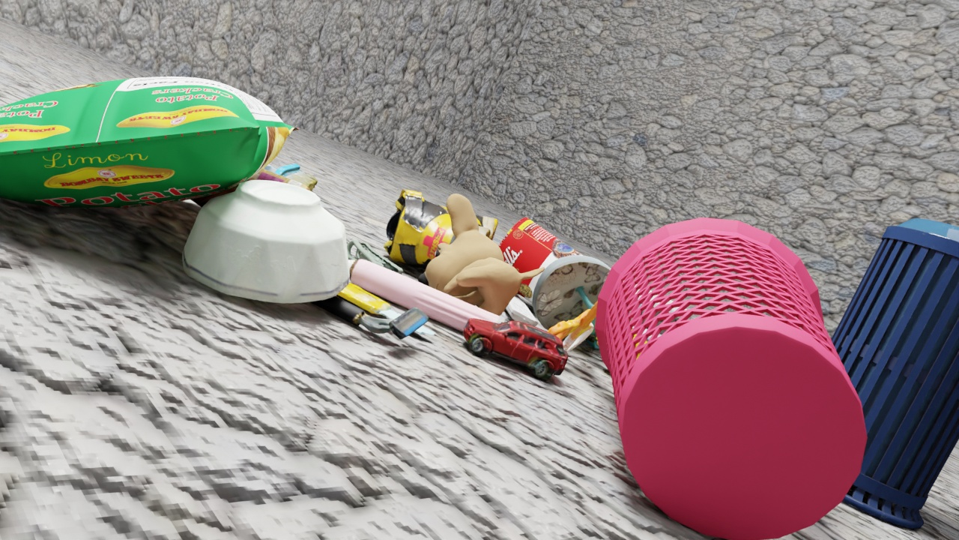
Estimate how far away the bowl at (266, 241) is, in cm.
48.9
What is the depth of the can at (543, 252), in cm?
85.3
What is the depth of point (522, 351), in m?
0.56
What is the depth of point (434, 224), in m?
0.81
